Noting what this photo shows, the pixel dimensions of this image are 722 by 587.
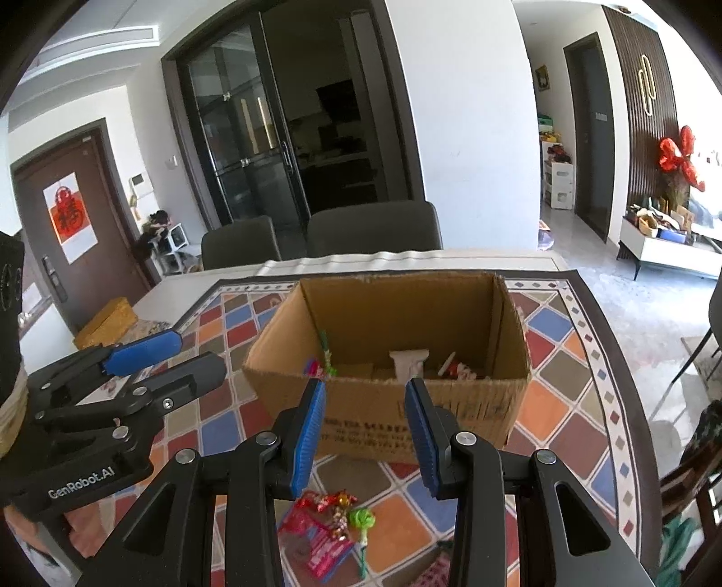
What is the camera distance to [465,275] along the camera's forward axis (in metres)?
0.274

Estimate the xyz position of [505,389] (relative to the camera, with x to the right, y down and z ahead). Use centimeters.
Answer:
(9.0, 5.0, 15.8)

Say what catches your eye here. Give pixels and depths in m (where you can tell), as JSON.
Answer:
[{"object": "green lollipop", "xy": [361, 519], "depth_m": 0.207}, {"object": "yellow box", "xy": [105, 323]}, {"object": "open cardboard box", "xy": [406, 420]}, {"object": "checked tablecloth", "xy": [563, 361], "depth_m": 0.318}, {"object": "white packet", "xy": [408, 361], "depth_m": 0.332}, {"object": "pink packet", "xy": [315, 537], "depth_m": 0.201}]

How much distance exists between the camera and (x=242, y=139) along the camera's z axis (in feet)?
4.637

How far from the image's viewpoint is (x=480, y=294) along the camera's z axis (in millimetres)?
279

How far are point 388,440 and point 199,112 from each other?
2.157 metres

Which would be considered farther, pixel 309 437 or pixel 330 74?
pixel 330 74

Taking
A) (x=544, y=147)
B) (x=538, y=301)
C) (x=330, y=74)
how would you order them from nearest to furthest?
1. (x=538, y=301)
2. (x=330, y=74)
3. (x=544, y=147)

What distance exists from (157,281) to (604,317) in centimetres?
267.9

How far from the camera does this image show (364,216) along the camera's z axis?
0.709 m

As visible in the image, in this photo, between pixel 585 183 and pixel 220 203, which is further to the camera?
pixel 585 183

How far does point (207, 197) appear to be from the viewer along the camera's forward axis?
1.669 m

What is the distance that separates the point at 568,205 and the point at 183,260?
4072 millimetres

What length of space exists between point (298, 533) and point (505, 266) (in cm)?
59.2

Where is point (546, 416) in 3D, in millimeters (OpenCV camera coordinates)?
(218, 126, 266)

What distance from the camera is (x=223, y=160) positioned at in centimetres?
153.3

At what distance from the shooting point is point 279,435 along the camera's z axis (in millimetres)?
82

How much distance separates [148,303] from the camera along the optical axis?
2.705ft
